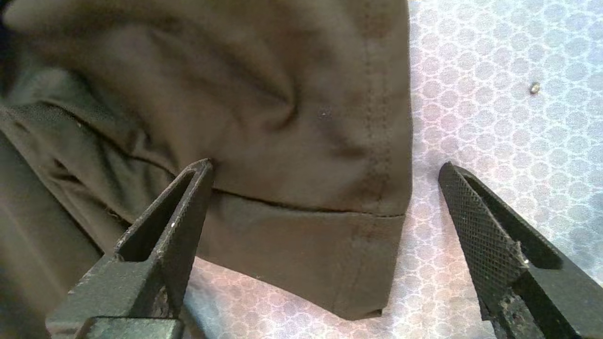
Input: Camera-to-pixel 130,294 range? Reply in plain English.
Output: Approximately 67 millimetres.
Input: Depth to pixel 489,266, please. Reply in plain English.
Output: Its depth is about 87 millimetres.
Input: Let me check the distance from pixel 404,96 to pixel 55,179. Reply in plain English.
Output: Estimated: 161 millimetres.
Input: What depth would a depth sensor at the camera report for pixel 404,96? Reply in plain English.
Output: Roughly 121 millimetres.
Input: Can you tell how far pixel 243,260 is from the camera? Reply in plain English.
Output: 144 millimetres.
